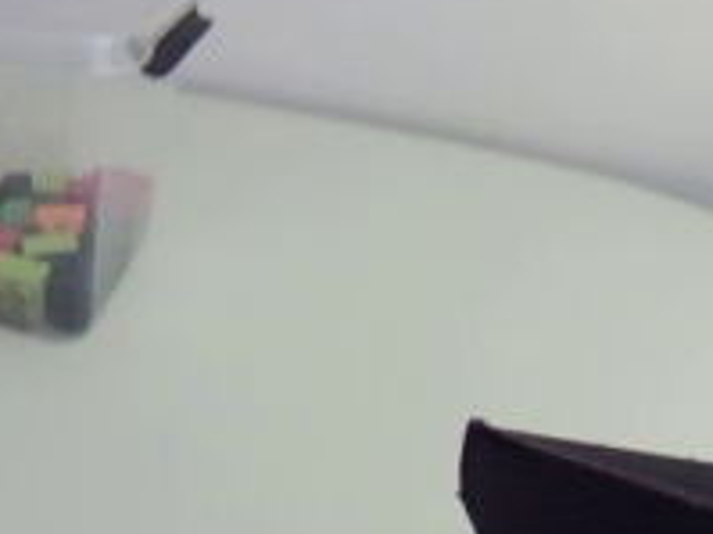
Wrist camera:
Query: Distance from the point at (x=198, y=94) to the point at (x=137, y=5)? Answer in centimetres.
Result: 28.5
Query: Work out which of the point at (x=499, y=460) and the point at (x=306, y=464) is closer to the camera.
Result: point at (x=499, y=460)
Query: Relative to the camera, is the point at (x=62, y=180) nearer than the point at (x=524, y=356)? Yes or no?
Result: Yes.
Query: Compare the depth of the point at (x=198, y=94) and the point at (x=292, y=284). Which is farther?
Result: point at (x=198, y=94)
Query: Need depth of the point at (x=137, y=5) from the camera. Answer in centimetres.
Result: 47.5
